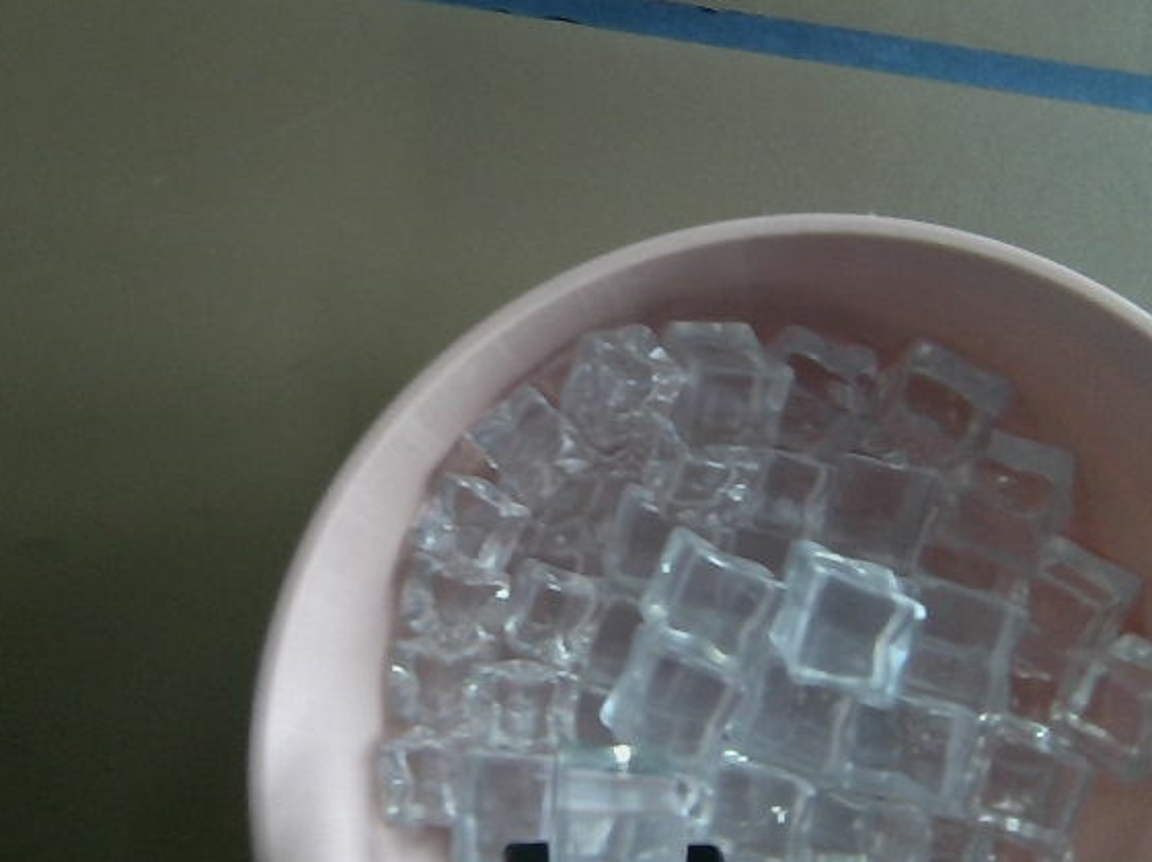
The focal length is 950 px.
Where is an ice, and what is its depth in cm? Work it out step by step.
Pixel: (845, 627)
Endpoints: (781, 603), (909, 645)
Apparent size = sqrt((909 - 781)^2 + (645 - 603)^2) = 135 px
Physical size ≈ 2.8 cm
Distance from the camera = focal length * physical size / apparent size = 950 * 2.8 / 135 = 19.7 cm
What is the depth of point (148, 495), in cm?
26.7
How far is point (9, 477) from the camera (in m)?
0.268
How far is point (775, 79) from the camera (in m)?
0.262
